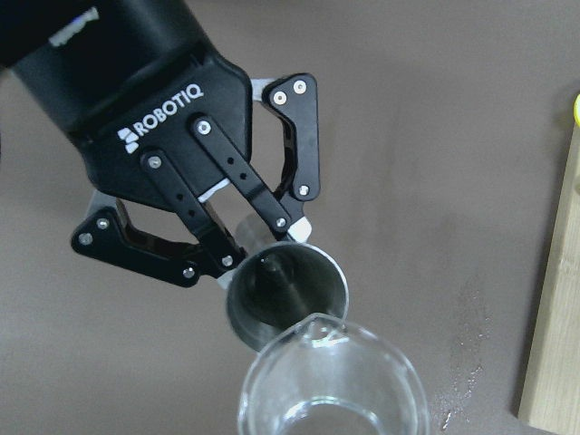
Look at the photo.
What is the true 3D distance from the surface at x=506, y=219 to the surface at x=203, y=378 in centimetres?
32.0 centimetres
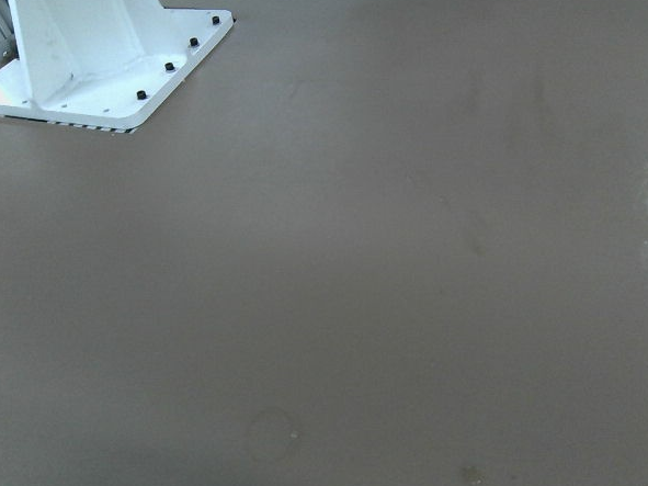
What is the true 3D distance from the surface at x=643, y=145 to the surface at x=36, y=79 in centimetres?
63.1 centimetres
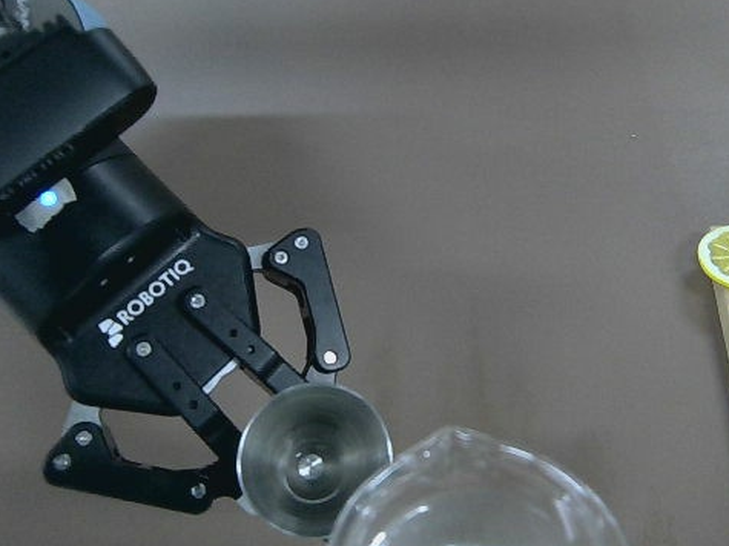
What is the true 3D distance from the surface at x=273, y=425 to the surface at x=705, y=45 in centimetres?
61.3 centimetres
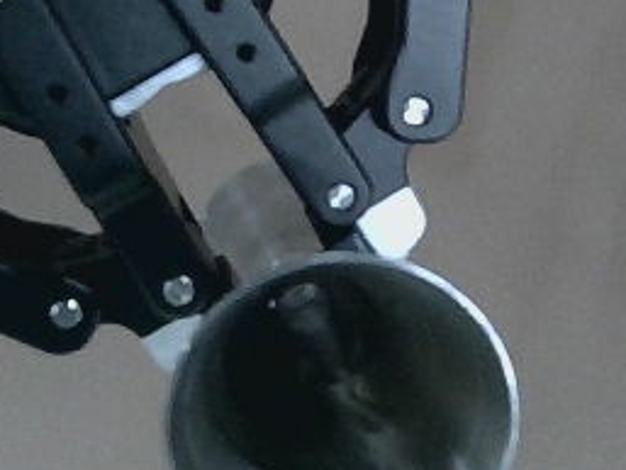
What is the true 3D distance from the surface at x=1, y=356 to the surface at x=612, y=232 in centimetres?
21.4 centimetres
